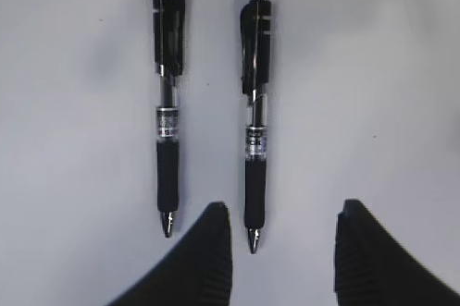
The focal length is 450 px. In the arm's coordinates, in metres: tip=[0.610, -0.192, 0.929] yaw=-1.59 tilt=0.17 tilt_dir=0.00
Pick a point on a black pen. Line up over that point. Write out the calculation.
Black pen: pixel (255, 16)
Where the gripper would land: (276, 104)
Gap right in the picture ≈ -0.010 m
Gap up in the picture ≈ 0.048 m
Picture right, in the arm's axes = (cos(yaw), sin(yaw)) = (cos(-1.59), sin(-1.59)) = (-0.019, -1.000)
Picture up, in the arm's axes = (-sin(yaw), cos(yaw)) = (1.000, -0.019)
Move = gap right × picture right + gap up × picture up = -0.010 × (-0.019, -1.000) + 0.048 × (1.000, -0.019) = (0.048, 0.009) m
Target = tip + move = (0.610, -0.192) + (0.048, 0.009) = (0.658, -0.183) m
Length of the move = √(0.048² + 0.009²) = 0.049 m
Already lined up (within 0.02 m)? 0.049 ≥ 0.02, so no
